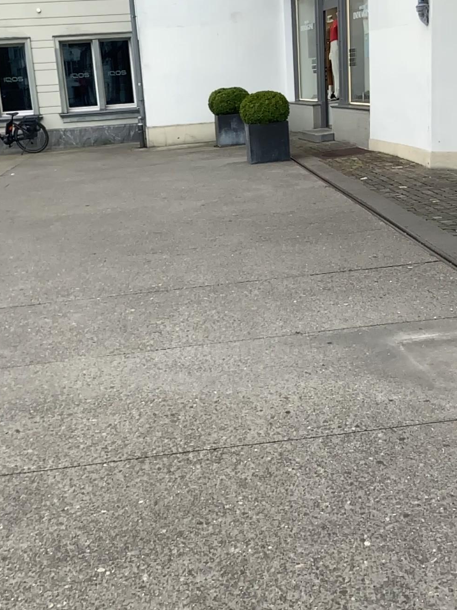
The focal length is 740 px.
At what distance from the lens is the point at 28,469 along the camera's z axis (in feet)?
9.29

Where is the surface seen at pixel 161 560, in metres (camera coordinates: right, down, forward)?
(-0.20, 0.75, 2.27)

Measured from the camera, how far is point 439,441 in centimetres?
277

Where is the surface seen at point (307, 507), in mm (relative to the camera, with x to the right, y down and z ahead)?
(253, 650, 2453)

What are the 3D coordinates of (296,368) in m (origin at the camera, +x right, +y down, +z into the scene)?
(0.32, 0.30, 3.55)

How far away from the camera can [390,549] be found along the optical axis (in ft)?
7.28

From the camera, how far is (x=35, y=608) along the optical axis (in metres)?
2.11

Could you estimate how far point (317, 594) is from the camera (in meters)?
2.07

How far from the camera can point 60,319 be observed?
4559 millimetres

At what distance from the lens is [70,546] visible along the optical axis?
2.37 m

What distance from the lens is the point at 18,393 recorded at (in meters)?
3.54

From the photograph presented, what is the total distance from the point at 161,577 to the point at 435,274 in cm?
309

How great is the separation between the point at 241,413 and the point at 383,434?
0.61 meters

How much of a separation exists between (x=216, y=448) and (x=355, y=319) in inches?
58.8

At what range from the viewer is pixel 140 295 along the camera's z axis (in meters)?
4.92
